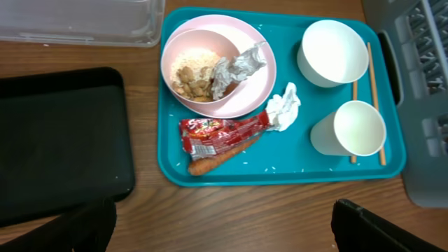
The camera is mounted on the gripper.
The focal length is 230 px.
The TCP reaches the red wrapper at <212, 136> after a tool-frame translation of 0.7 inches to the left, 3.5 inches down and 8.9 inches forward.
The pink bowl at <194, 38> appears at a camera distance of 13.9 inches.
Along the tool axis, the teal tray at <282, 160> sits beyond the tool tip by 9.2 inches.
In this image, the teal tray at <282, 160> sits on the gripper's right.
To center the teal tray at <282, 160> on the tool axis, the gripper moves 3.6 inches to the right and 5.4 inches down.
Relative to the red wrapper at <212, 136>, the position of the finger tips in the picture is lower.
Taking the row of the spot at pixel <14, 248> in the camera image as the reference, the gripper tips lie above it.
